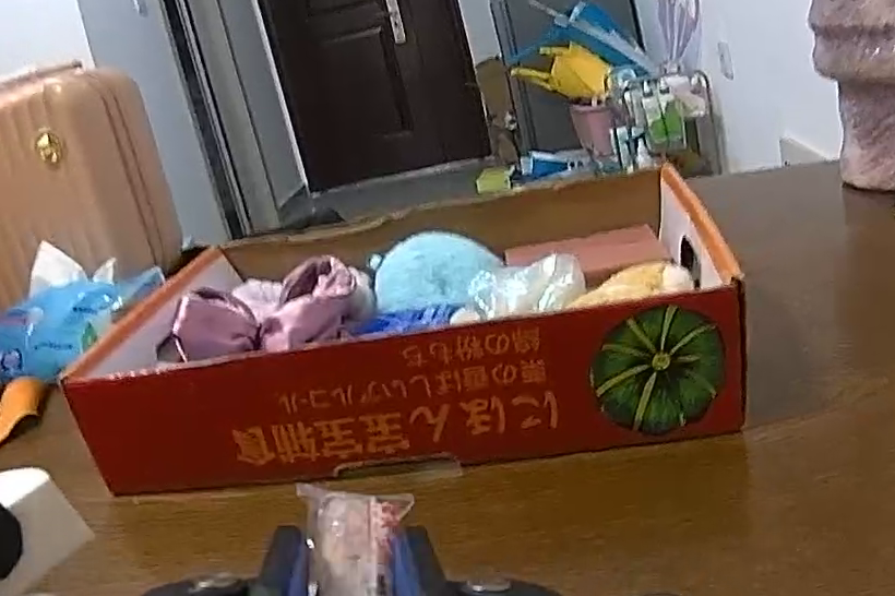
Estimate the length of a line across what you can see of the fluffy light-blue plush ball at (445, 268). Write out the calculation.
Actual size ≈ 8.2 cm
Edge pixels: (374, 275), (501, 263)
Size in the image = √((501 − 374)² + (275 − 263)²) = 128 px
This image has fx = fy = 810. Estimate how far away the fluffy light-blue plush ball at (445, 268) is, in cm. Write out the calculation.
Distance from the camera = focal length × actual size ÷ size in the image = 810 × 8.2 ÷ 128 = 51.9 cm
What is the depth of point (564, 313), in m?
0.32
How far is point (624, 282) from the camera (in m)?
0.38
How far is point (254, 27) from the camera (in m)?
4.61
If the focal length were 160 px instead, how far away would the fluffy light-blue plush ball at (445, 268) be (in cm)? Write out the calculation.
Distance from the camera = focal length × actual size ÷ size in the image = 160 × 8.2 ÷ 128 = 10.2 cm
